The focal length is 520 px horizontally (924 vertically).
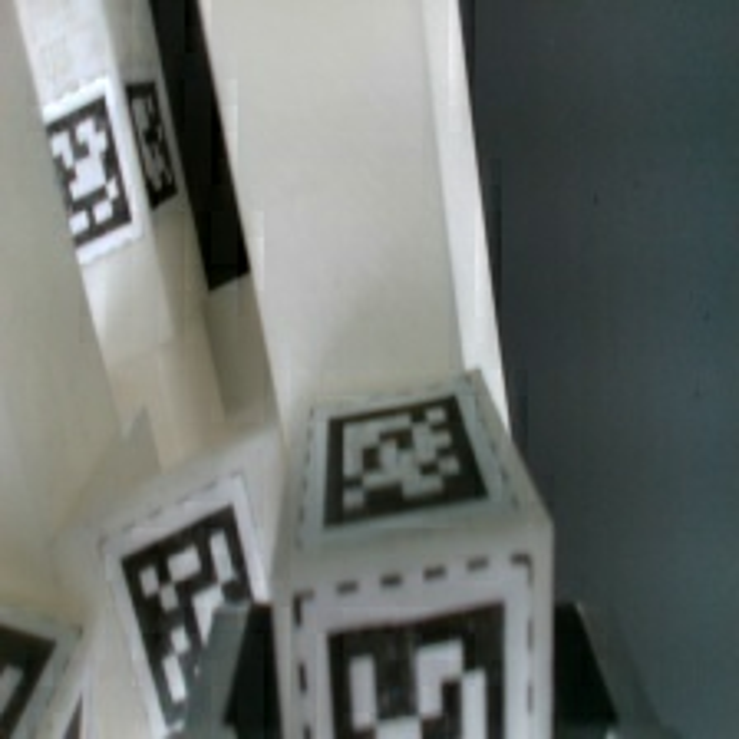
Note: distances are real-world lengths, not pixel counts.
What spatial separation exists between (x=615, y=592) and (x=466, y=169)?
0.126m

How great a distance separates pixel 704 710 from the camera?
0.224m

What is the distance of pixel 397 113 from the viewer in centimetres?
7.8

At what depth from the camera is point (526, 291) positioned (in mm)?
187

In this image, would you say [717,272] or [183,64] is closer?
[183,64]

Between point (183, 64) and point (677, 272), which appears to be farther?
point (677, 272)

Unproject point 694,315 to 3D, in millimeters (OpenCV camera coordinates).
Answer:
(117, -10, 192)

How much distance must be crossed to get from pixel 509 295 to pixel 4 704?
0.513 ft

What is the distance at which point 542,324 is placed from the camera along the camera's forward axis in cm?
18.9

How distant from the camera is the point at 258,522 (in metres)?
0.086

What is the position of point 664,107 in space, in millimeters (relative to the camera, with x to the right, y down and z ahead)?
(99, -49, 179)

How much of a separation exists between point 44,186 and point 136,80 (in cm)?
5.5

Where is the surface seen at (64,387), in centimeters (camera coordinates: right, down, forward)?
(-5.7, 0.2, 9.6)

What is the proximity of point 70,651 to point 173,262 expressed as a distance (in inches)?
3.28

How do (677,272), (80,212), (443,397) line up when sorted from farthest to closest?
(677,272) → (80,212) → (443,397)

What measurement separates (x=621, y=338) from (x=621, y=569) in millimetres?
55

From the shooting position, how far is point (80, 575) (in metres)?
0.086

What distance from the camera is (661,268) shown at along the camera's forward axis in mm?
188

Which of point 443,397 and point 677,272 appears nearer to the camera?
point 443,397

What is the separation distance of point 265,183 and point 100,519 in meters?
0.042

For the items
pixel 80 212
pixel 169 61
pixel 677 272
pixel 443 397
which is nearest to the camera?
pixel 443 397

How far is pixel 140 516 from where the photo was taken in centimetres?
8.5

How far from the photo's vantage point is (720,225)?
0.187 meters
